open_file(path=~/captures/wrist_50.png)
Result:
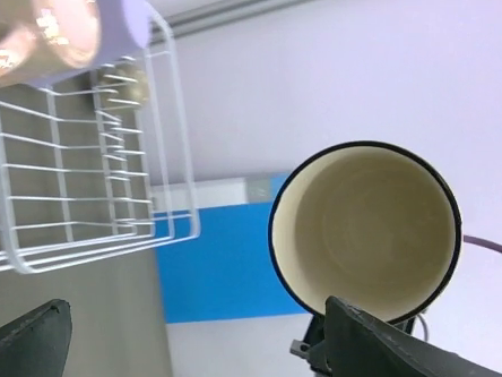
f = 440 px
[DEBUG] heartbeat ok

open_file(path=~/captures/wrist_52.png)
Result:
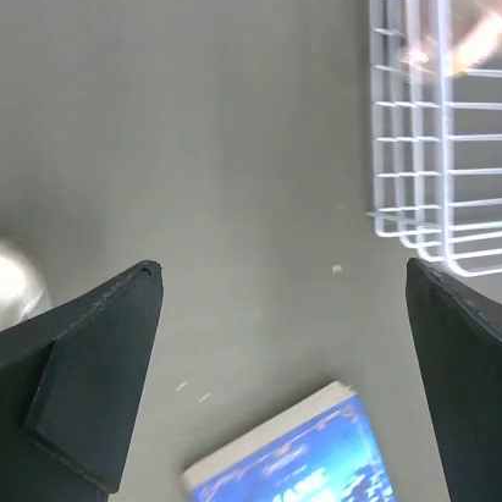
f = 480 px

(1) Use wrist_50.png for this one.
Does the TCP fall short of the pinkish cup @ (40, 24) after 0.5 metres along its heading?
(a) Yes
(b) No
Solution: b
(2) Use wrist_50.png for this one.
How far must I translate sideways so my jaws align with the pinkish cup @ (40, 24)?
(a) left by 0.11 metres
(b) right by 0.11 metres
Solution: a
